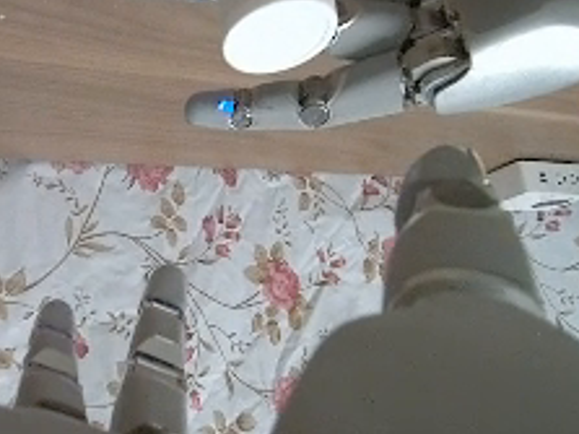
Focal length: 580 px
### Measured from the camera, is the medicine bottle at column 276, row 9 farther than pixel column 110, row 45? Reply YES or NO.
NO.

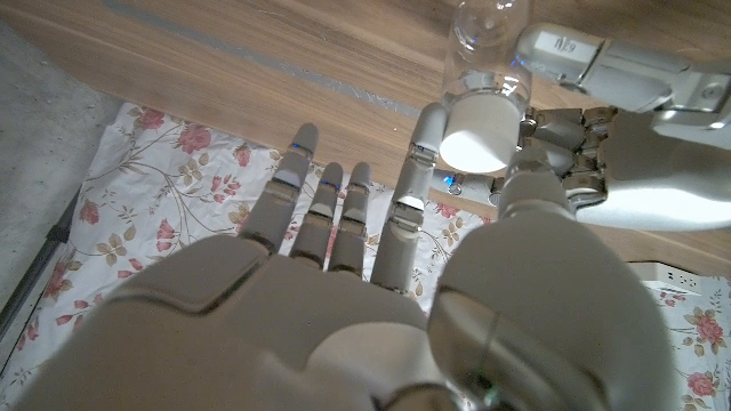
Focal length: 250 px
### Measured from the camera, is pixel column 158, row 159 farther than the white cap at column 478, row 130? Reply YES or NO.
YES.

